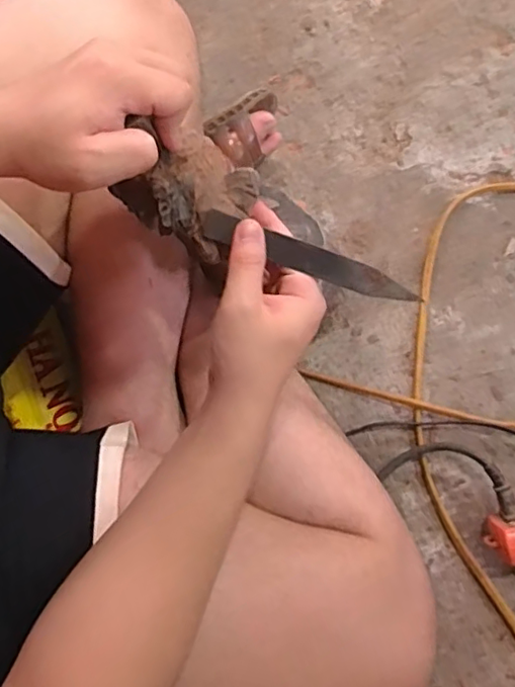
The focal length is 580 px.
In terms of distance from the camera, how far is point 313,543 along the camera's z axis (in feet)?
1.510

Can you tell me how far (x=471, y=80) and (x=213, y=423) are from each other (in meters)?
0.546

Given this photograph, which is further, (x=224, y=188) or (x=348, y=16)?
(x=348, y=16)

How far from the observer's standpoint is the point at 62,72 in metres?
0.301

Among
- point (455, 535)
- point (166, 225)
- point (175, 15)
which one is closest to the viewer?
point (166, 225)

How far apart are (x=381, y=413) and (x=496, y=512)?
5.76 inches

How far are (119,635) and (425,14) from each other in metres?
0.714

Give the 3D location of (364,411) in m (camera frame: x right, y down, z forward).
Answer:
(0.118, 0.067, 0.645)

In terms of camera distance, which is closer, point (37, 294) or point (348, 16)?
point (37, 294)

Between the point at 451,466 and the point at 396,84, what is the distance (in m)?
0.450

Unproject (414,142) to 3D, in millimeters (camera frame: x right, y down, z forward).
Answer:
(192, -246, 665)

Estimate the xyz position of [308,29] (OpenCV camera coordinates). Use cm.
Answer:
(6.5, -39.9, 67.8)

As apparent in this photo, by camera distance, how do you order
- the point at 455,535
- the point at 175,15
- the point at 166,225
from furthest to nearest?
the point at 455,535 → the point at 175,15 → the point at 166,225

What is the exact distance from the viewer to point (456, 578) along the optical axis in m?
0.623

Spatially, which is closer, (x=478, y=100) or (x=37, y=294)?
(x=37, y=294)

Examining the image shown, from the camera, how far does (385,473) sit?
0.629 metres

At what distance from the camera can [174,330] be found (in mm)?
568

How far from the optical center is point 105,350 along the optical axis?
1.789 ft

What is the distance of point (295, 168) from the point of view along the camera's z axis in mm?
676

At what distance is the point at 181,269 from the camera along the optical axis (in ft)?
1.822

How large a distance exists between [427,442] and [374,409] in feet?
0.207

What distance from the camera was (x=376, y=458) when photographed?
0.641 meters
